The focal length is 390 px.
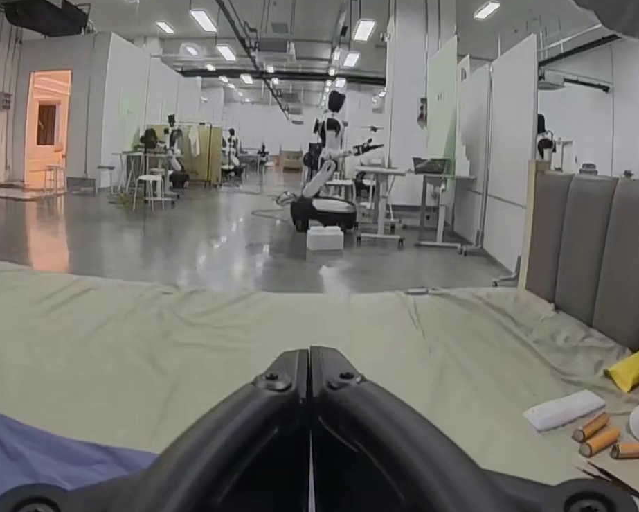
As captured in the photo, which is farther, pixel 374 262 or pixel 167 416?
pixel 374 262

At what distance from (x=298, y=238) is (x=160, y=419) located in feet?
11.324

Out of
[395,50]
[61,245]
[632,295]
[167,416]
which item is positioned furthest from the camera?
[395,50]

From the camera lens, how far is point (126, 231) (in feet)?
12.492

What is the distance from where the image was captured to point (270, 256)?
3.283 metres

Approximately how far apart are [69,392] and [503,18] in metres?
8.680

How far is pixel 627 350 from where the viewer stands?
2.070 feet

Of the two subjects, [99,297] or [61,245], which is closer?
[99,297]

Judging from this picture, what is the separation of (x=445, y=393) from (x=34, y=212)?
17.704 feet

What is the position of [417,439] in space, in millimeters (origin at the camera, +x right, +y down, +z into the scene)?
(19, 37, 72)

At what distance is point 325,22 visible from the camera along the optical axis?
7236 mm

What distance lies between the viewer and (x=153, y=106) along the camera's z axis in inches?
258.03

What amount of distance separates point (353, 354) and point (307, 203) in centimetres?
339.5

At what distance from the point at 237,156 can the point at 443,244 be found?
14.899ft

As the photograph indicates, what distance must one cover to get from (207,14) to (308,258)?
5.972 meters

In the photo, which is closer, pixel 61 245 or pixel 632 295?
pixel 632 295

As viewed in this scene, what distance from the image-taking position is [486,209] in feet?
10.672

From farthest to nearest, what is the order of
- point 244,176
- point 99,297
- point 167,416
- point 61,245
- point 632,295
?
point 244,176 → point 61,245 → point 99,297 → point 632,295 → point 167,416

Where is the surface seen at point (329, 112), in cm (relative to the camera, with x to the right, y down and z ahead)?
(11.3, -151.5, 397.9)

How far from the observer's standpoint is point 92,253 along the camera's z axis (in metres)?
2.998

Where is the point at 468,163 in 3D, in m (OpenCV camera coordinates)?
(1.471, -0.867, 3.613)

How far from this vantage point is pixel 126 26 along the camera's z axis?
621.4 cm

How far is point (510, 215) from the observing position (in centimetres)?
273.8
